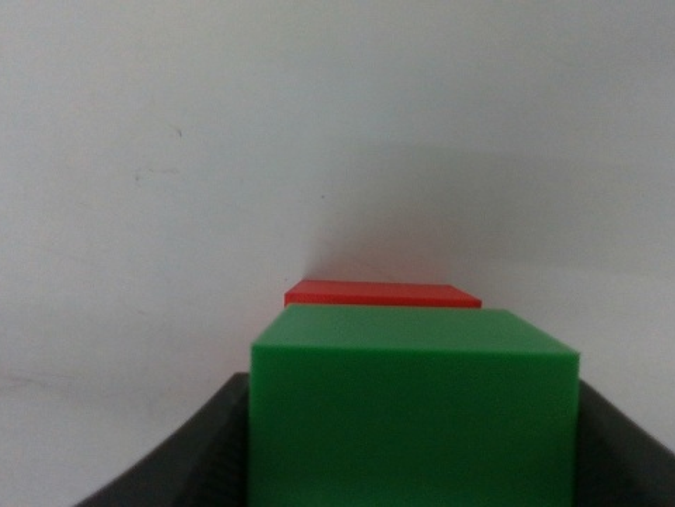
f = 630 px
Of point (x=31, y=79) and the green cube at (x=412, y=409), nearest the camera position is the green cube at (x=412, y=409).
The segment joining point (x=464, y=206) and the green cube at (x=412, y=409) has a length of 11.6 cm.
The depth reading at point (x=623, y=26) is 20.5 cm.
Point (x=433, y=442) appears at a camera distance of 9.7 cm.
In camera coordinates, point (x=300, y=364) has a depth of 9.8 cm.
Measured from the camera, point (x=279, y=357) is 9.8 cm away.
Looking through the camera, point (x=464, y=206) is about 20.3 cm away.
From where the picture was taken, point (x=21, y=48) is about 20.3 cm away.
